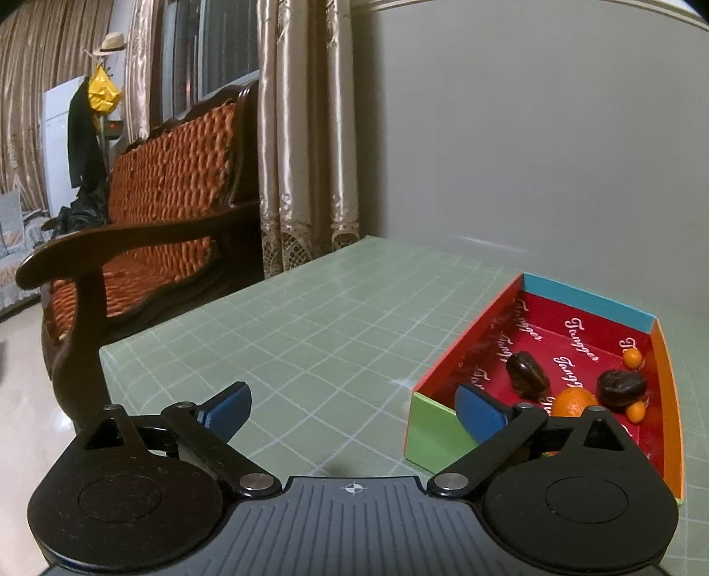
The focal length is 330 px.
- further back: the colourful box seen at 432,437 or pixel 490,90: pixel 490,90
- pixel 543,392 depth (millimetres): 227
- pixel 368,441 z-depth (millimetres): 216
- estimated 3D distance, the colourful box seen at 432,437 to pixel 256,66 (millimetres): 1518
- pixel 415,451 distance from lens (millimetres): 188
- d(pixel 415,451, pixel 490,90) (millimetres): 607
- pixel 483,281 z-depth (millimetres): 470
